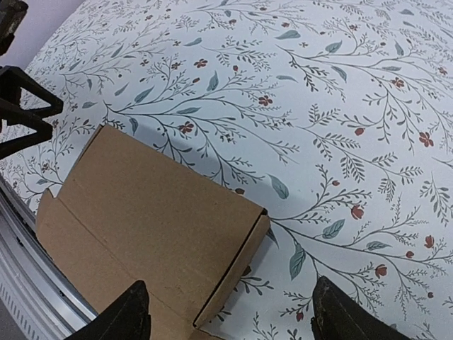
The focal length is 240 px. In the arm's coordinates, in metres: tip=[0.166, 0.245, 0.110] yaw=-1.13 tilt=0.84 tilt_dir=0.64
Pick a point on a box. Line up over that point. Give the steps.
Box: at (132, 216)
Where the gripper would land: (257, 277)
Error right in the image ≈ -0.086 m
Error up in the image ≈ 0.046 m
Image right, in the arm's axes = (cos(yaw), sin(yaw)) = (cos(-1.13), sin(-1.13)) = (0.427, -0.904)
Image up, in the arm's axes = (-sin(yaw), cos(yaw)) = (0.904, 0.427)
Move = error right * image right + error up * image up = -0.086 * (0.427, -0.904) + 0.046 * (0.904, 0.427) = (0.005, 0.097) m
Target = tip + move = (0.166, 0.245) + (0.005, 0.097) = (0.171, 0.342) m
Distance to move = sqrt(0.005^2 + 0.097^2) = 0.097 m
Lined up to begin with (within 0.02 m)? 0.097 >= 0.02, so no
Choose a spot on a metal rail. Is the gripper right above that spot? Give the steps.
Metal rail: at (47, 308)
Where the gripper would land: (257, 277)
Error right in the image ≈ -0.257 m
Error up in the image ≈ -0.066 m
Image right, in the arm's axes = (cos(yaw), sin(yaw)) = (cos(-1.13), sin(-1.13)) = (0.427, -0.904)
Image up, in the arm's axes = (-sin(yaw), cos(yaw)) = (0.904, 0.427)
Move = error right * image right + error up * image up = -0.257 * (0.427, -0.904) + (-0.066) * (0.904, 0.427) = (-0.169, 0.204) m
Target = tip + move = (0.166, 0.245) + (-0.169, 0.204) = (-0.003, 0.449) m
Distance to move = sqrt((-0.169)^2 + 0.204^2) = 0.265 m
Lined up (within 0.02 m)? 0.265 >= 0.02, so no
